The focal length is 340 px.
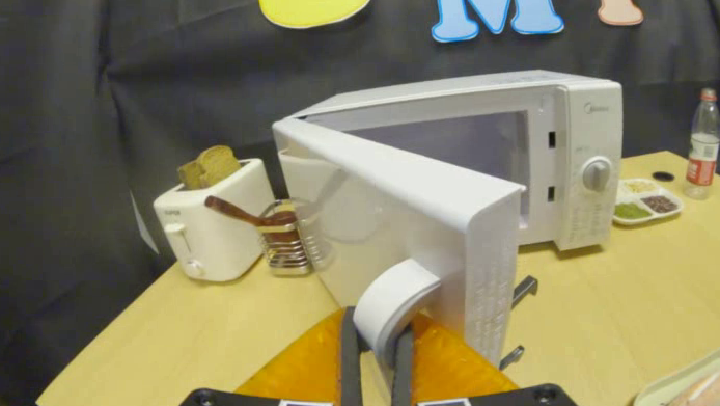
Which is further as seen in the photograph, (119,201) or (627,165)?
(119,201)

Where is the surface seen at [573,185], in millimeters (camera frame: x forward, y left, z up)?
(358, -269, 18)

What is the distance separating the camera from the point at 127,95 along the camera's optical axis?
2.413 ft

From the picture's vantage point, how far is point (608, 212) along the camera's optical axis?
1.202ft

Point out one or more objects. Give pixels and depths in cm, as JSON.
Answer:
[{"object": "white door handle", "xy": [390, 301], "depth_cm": 12.5}]

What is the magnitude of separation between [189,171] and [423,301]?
1.748 ft

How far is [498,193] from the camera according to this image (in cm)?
11.4

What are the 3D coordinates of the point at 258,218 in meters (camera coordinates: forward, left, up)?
(0.507, 0.159, -0.031)

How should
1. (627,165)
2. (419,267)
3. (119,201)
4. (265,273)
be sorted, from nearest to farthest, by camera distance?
(419,267) < (265,273) < (627,165) < (119,201)

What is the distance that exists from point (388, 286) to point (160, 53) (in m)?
0.945

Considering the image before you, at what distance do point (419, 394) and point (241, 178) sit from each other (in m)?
0.545

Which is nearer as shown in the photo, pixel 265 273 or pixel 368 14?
pixel 265 273

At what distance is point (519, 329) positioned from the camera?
0.319m

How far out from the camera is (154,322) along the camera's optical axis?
42.1cm

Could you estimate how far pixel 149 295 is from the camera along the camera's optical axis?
1.619 ft

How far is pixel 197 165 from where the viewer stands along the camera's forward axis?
0.535 metres

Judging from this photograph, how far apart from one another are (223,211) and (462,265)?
403 mm

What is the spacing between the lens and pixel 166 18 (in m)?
0.669
